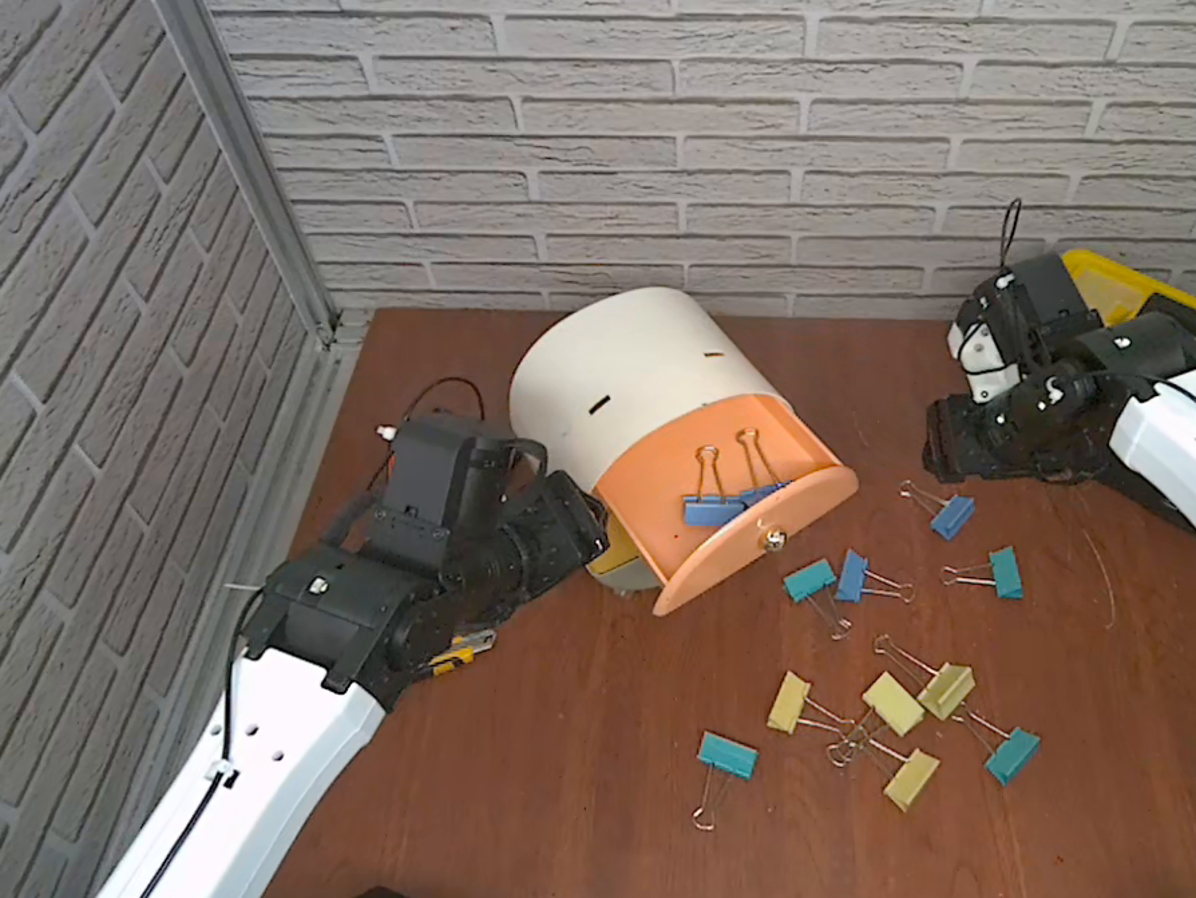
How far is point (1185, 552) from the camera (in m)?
1.026
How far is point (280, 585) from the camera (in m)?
0.489
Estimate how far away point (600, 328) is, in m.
0.903
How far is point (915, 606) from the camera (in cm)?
98.6
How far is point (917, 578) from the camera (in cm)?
100.3
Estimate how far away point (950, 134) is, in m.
1.068
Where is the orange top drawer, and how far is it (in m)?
(648, 495), 0.843 m
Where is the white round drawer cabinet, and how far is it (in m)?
(620, 364), 0.903 m
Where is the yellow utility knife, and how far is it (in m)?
(464, 648), 0.935 m
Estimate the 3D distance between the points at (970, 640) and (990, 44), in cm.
60.2
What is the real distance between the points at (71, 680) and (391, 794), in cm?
27.9
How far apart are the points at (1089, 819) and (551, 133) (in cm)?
86.9
